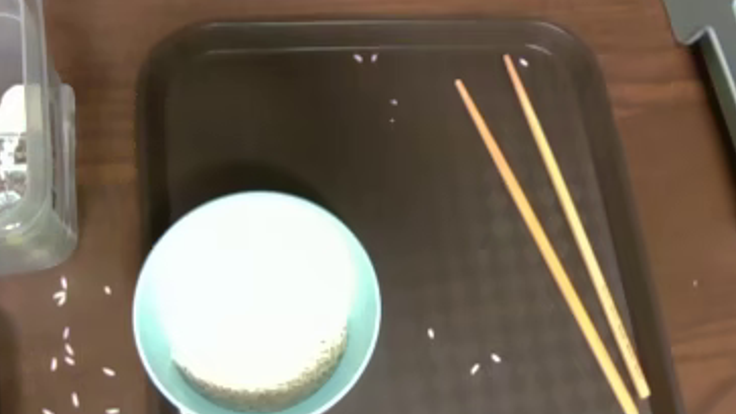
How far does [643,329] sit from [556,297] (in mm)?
61

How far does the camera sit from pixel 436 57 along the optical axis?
0.443 metres

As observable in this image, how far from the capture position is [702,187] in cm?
44.7

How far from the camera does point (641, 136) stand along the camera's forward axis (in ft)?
1.484

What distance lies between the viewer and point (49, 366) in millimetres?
354

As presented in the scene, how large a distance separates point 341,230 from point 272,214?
1.50 inches

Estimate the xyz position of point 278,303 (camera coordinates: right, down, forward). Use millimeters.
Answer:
(-48, 53, 364)

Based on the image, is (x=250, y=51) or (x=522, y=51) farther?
(x=522, y=51)

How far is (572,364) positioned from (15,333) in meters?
0.312

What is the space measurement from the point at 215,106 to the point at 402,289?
0.158m

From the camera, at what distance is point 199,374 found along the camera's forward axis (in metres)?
0.345

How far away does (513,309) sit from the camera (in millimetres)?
395

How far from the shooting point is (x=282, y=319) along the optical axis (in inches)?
14.25

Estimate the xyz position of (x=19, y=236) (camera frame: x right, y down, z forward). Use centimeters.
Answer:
(-15.4, 1.3, 30.3)

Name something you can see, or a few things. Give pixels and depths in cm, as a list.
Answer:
- chopsticks (546, 248): 41.0 cm
- brown serving tray (412, 84): 43.4 cm
- light-blue cup (258, 311): 36.1 cm

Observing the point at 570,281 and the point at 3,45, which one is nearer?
the point at 3,45

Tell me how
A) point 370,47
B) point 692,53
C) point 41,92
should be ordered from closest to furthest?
point 41,92 < point 370,47 < point 692,53

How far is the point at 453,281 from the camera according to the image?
0.396 metres
